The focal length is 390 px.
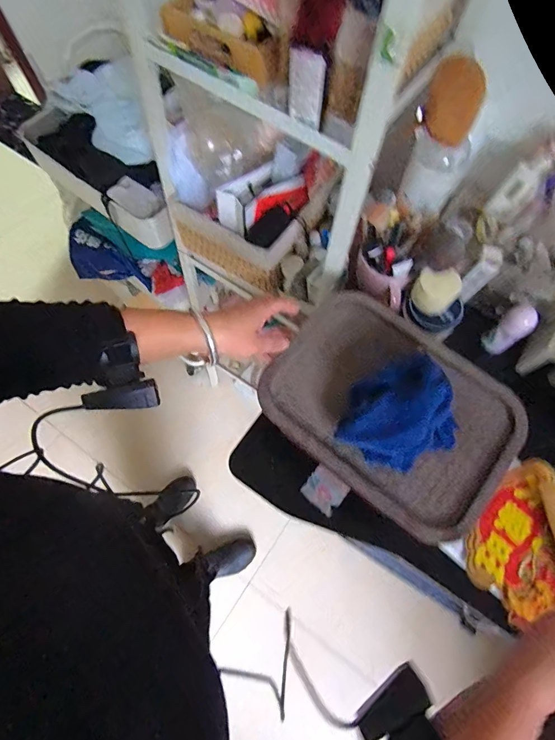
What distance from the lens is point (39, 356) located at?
35.1 cm

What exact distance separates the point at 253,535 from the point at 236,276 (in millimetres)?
830

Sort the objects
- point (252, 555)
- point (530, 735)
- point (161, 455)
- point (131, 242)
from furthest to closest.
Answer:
point (161, 455) > point (252, 555) > point (131, 242) > point (530, 735)

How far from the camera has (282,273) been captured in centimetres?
67.2

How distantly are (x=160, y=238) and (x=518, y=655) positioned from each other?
32.01 inches

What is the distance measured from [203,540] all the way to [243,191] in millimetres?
1046

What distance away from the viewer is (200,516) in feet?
4.213

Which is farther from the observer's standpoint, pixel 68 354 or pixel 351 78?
pixel 351 78

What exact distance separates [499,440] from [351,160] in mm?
360

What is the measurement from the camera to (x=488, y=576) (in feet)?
1.669

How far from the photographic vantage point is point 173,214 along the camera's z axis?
0.668m

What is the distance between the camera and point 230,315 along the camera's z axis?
1.382 ft

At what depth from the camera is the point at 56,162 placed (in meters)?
0.863

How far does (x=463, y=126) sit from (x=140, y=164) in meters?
0.598

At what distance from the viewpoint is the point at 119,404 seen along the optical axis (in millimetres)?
380

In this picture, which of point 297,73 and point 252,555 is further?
point 252,555

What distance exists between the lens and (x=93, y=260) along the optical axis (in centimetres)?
98.3

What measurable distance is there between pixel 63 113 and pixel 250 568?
1.261m

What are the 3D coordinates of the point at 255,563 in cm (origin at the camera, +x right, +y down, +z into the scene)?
(-6.5, 58.4, 117.4)

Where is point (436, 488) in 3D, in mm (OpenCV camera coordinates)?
(179, 134, 439)

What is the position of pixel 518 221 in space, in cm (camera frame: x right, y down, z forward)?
(37.0, -22.7, 59.5)

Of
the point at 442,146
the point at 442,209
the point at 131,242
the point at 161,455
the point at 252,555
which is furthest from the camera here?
the point at 161,455

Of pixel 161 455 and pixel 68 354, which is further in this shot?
pixel 161 455
